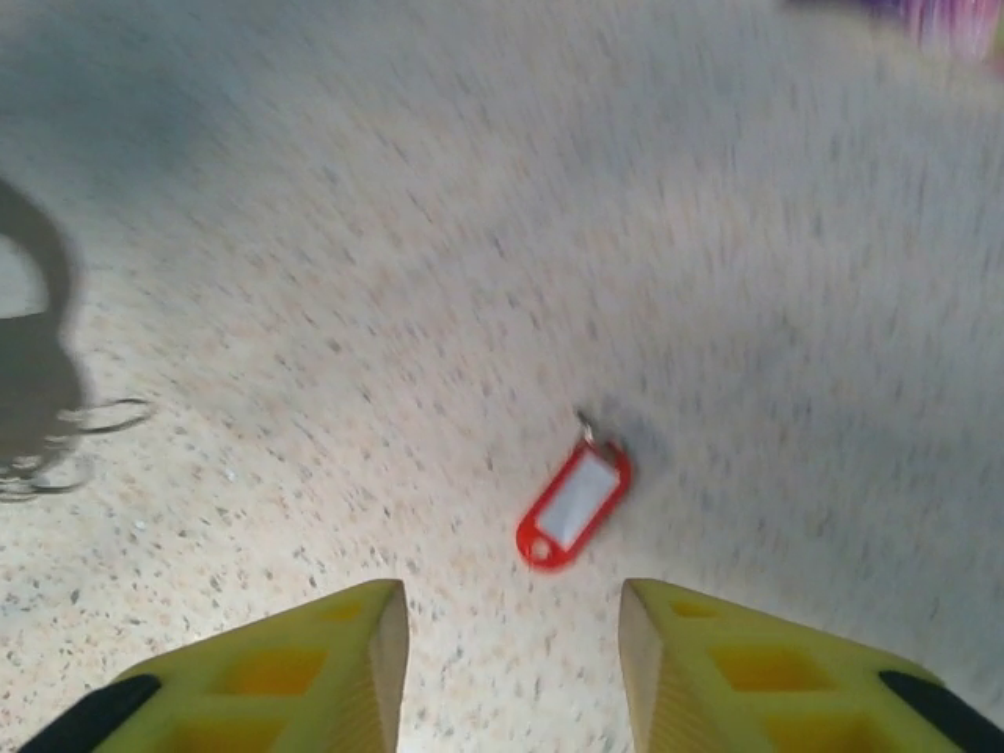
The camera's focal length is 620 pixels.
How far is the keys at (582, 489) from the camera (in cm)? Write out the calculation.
True size ≈ 4.9 cm
Edge pixels: (540, 570), (609, 440)
Size in the image = √((609 − 540)² + (570 − 440)²) = 147 px
Depth = focal length × true size ÷ size in the image = 620 × 4.9 ÷ 147 = 20.7 cm
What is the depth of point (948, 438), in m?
0.193
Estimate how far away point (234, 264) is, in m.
0.254
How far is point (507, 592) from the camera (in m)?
0.205
